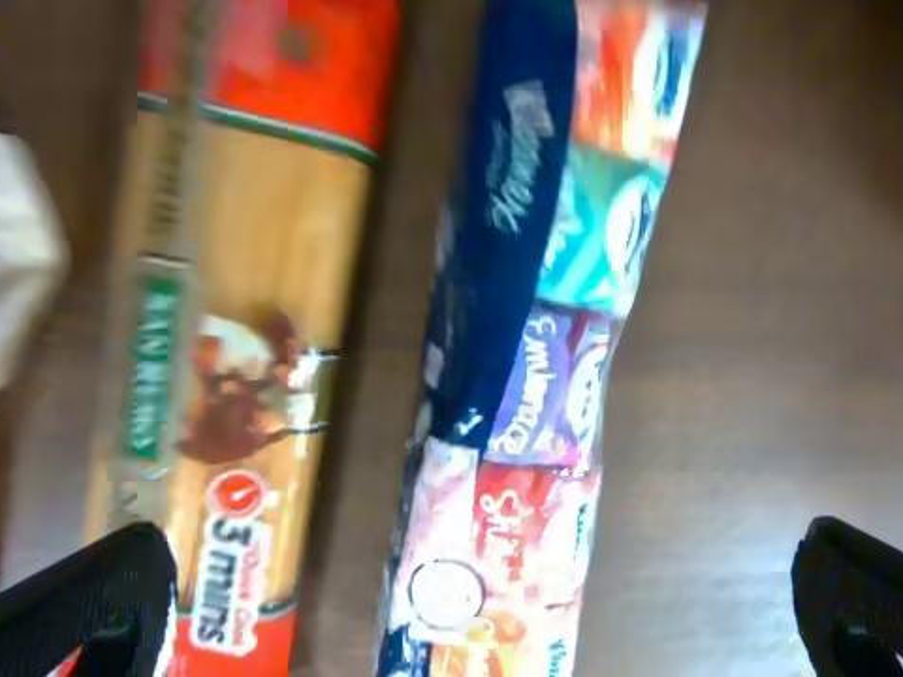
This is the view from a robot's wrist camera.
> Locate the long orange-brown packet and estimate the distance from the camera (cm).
(x=236, y=322), 21 cm
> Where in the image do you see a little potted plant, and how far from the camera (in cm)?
Not in the image
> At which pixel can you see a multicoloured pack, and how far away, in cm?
(x=537, y=322), 20 cm
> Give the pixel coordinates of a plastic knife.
Not visible
